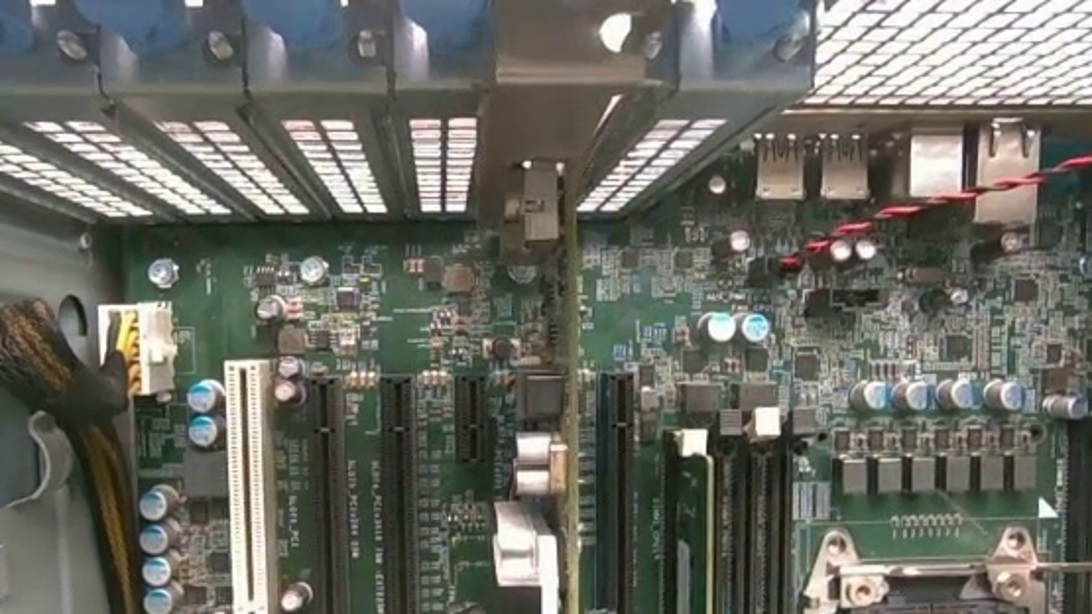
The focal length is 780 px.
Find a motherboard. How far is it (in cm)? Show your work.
Location: (821, 453)
Edge pixels: (133, 419), (1067, 488)
Size in pixels = sqrt((1067 - 133)^2 + (488 - 419)^2) = 937 px
True size: about 27.7 cm
Distance from the camera = focal length * true size / size in pixels = 780 * 27.7 / 937 = 23.1 cm
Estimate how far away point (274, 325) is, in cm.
21.8
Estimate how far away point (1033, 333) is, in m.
0.229
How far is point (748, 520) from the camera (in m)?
0.225
